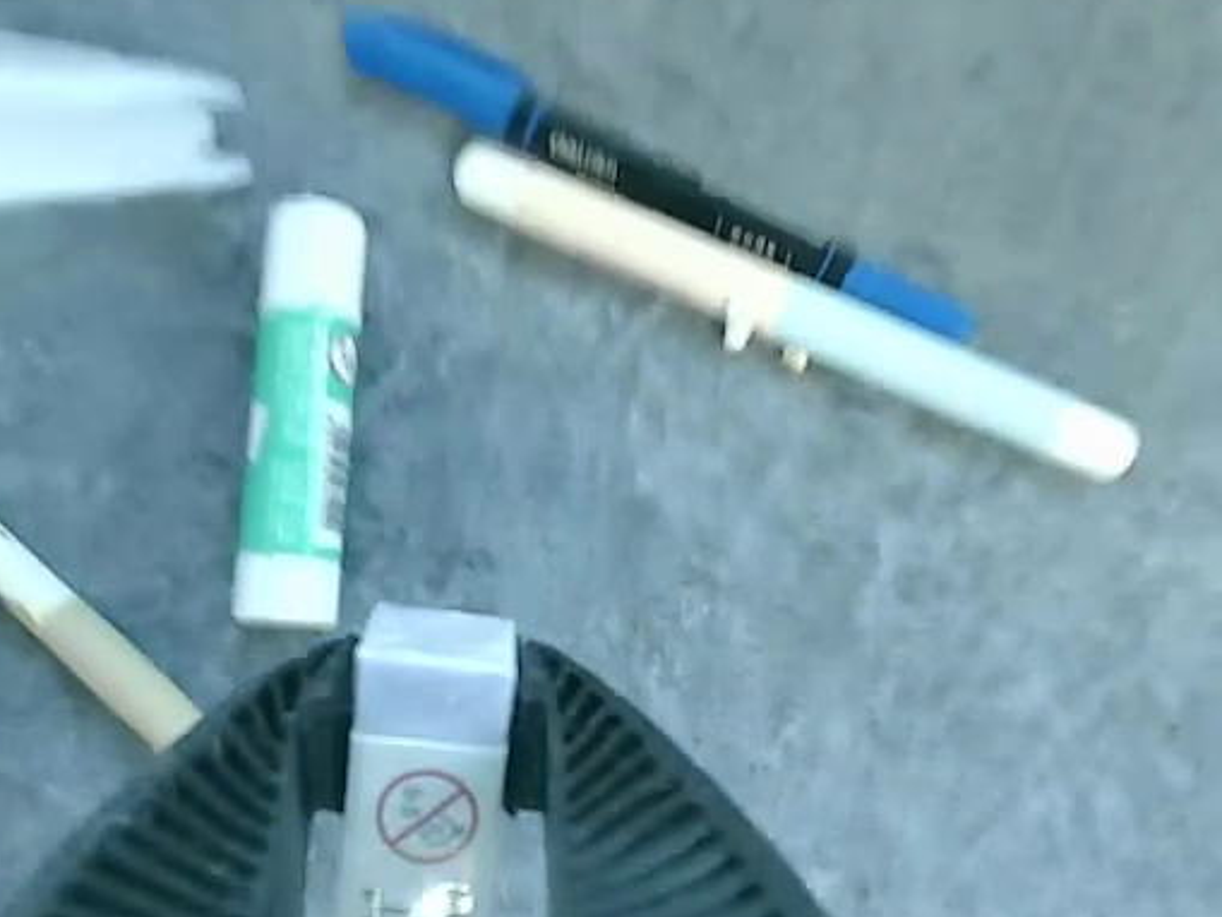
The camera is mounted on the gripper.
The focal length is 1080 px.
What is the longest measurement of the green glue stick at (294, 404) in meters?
0.083 m
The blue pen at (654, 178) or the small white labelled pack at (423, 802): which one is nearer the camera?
the small white labelled pack
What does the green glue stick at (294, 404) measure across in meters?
0.020 m
